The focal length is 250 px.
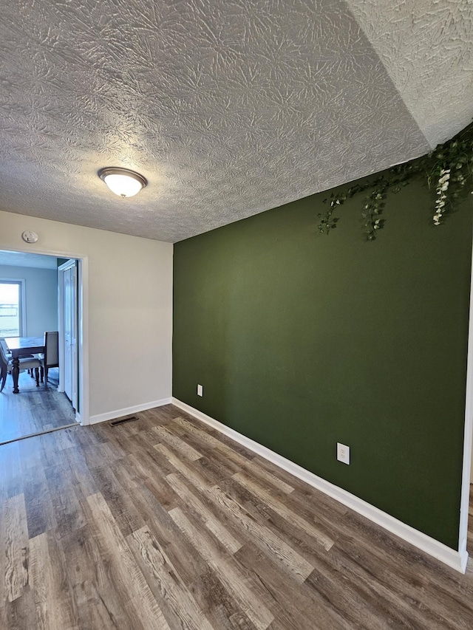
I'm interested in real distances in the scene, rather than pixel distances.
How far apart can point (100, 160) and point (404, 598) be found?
299 centimetres

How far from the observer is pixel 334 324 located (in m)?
1.97

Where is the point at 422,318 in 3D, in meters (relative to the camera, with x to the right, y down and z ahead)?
(1.14, 0.02, 1.54)

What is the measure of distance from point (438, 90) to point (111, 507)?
3.03 m

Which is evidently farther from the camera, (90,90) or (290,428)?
(290,428)

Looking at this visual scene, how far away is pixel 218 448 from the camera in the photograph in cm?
261

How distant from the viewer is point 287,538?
1.60 m

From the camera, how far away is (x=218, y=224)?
9.61 feet

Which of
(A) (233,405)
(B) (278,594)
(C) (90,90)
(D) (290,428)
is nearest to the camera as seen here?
(C) (90,90)

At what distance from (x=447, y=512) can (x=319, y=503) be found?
0.79m

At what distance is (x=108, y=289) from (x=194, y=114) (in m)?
2.54

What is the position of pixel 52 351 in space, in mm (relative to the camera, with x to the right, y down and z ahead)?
(-3076, 604, 4211)

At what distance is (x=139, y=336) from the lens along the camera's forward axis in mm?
3498

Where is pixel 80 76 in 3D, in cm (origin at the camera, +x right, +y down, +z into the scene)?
(-62, -96, 101)

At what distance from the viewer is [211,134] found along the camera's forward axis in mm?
1356

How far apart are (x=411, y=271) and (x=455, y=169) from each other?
1.90 ft

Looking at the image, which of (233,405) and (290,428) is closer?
(290,428)

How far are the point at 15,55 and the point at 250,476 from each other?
283 cm

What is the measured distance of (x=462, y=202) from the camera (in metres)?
1.39

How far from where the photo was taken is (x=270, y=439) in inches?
96.0

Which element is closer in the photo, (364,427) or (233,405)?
(364,427)

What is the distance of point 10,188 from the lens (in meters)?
2.03

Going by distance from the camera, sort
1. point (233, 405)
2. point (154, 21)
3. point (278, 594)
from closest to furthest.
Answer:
point (154, 21) → point (278, 594) → point (233, 405)
